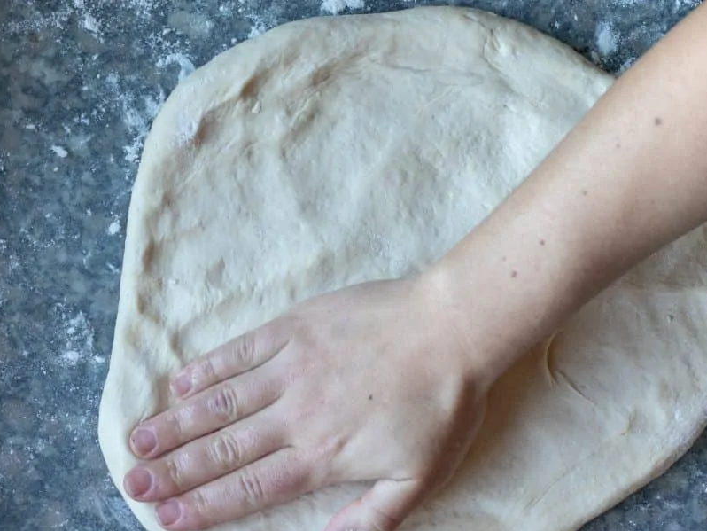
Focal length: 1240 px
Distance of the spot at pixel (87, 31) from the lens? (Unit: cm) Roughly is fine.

~64 centimetres

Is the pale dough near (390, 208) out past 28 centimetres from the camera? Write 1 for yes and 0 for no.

1

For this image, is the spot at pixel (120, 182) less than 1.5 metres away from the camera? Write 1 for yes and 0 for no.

1

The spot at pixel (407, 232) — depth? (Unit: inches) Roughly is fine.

~23 inches

